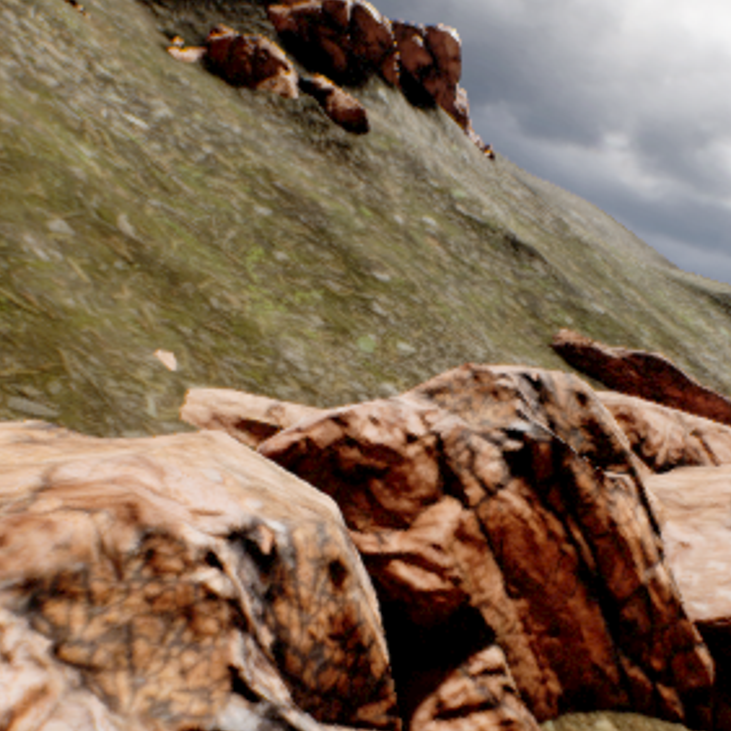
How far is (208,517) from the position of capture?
15.2 meters

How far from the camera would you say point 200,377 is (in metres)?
30.1

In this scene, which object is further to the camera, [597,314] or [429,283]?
[597,314]

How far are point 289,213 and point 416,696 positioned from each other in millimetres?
32547

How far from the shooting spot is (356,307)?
4184cm

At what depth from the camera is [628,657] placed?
984 inches

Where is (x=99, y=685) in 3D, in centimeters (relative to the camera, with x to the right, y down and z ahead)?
(-375, 462, 1187)

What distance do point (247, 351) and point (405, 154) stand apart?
1488 inches

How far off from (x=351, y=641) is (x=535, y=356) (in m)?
35.6

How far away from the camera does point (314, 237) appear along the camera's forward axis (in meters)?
47.1

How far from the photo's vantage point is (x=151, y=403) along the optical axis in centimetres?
2725

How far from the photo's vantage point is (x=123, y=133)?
44596mm

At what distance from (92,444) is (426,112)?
63.0 m

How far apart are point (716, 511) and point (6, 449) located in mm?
28543

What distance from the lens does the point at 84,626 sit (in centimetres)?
1245

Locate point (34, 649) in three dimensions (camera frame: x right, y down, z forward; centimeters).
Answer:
(-458, 404, 1183)

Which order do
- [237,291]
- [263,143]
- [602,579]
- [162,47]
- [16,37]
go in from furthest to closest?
[162,47] > [263,143] > [16,37] > [237,291] > [602,579]

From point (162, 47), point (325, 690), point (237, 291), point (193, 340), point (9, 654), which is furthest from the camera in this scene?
point (162, 47)

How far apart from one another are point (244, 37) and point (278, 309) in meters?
34.7

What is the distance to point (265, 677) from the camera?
13.5 metres

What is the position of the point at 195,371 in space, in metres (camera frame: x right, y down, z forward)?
(-5.78, 0.41, 30.21)

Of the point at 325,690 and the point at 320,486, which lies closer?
the point at 325,690

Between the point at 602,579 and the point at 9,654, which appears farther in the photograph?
the point at 602,579
